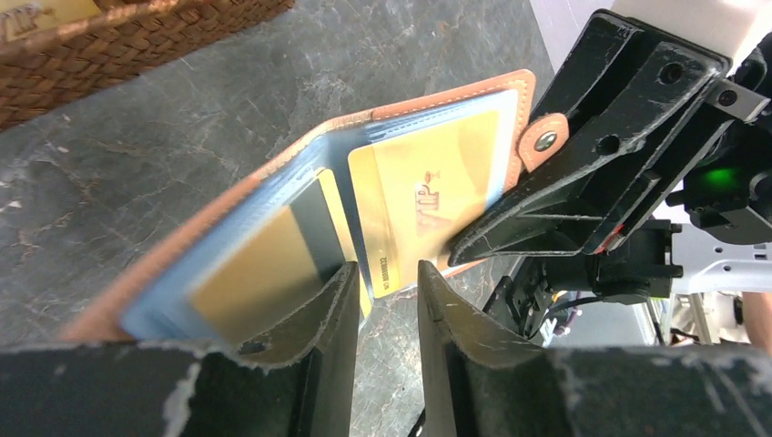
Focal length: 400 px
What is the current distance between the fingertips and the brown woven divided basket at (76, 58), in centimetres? 14.3
